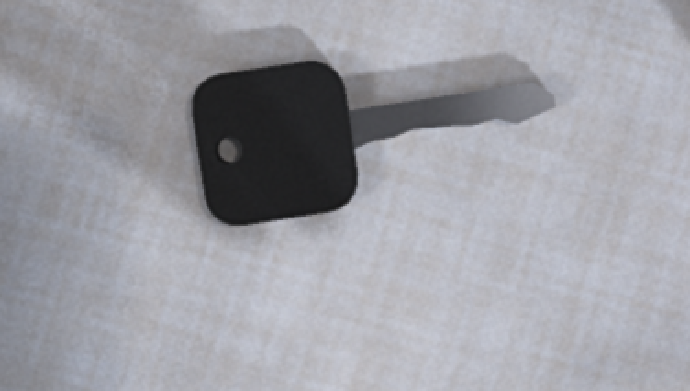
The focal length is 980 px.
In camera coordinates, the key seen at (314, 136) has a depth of 5.7 in.
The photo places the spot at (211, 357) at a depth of 6.0 in.
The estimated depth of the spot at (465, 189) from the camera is 5.9 in.
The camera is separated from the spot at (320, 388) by 6.0 in.
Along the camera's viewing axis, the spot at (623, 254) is 5.9 in out.
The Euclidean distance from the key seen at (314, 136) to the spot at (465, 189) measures 1.0 in.
